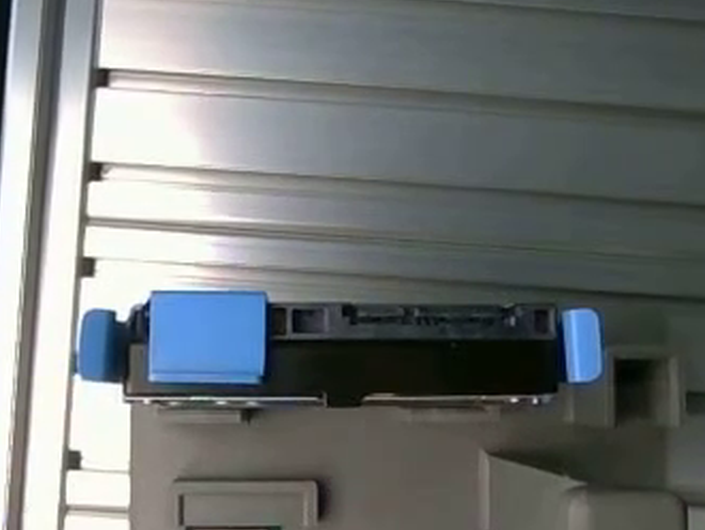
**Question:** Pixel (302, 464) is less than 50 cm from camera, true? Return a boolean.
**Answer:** true

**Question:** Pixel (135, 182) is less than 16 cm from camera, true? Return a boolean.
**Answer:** false

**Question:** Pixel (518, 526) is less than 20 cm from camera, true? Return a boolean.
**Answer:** false

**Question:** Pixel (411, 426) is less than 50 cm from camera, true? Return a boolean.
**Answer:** true

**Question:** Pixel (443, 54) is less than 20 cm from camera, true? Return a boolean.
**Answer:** false

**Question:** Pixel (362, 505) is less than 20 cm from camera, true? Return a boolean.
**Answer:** false

